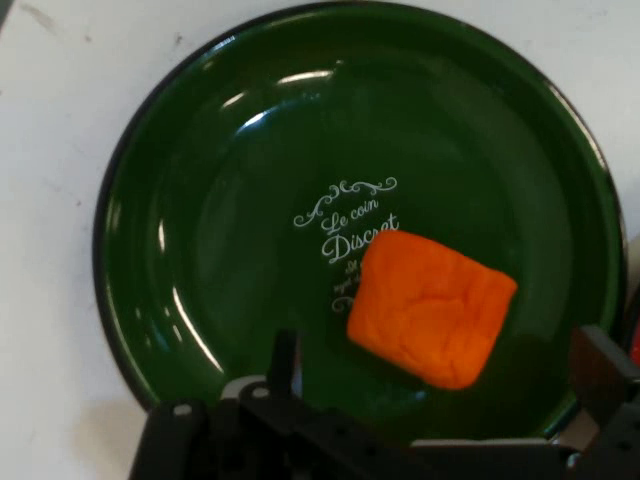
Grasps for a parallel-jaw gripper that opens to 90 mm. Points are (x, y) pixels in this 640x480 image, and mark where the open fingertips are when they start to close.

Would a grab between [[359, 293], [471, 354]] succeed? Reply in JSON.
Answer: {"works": false, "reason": "too_narrow"}

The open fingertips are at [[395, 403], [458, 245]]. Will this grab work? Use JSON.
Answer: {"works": true}

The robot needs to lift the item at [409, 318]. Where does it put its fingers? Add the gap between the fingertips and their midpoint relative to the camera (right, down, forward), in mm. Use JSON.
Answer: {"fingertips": [[328, 276], [514, 358]], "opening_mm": 82, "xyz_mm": [40, 32, 249]}

